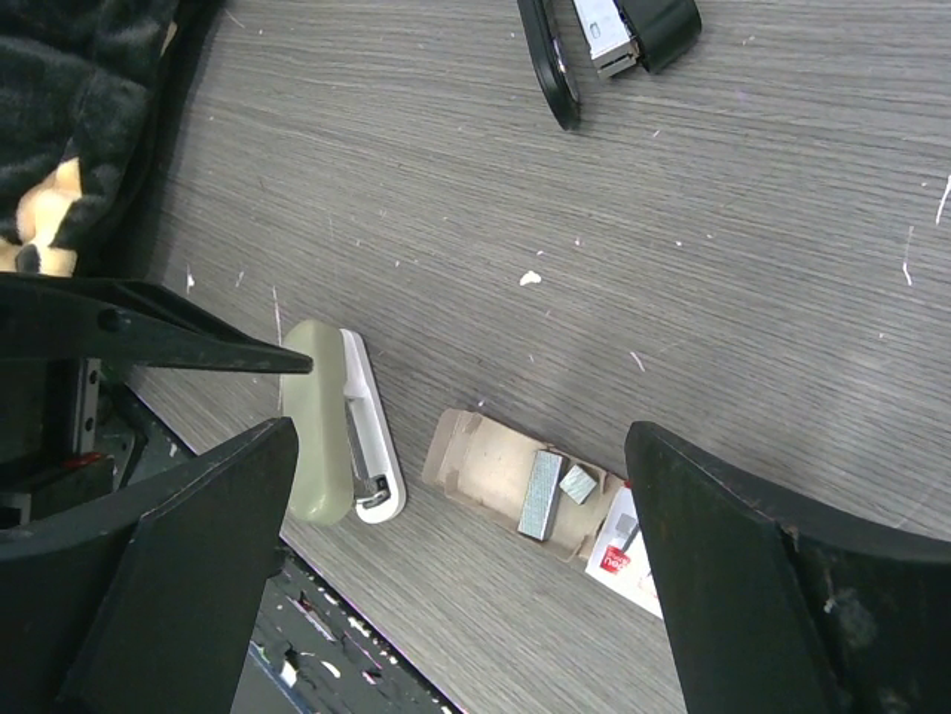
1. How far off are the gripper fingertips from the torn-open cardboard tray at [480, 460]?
Around 0.127 m.
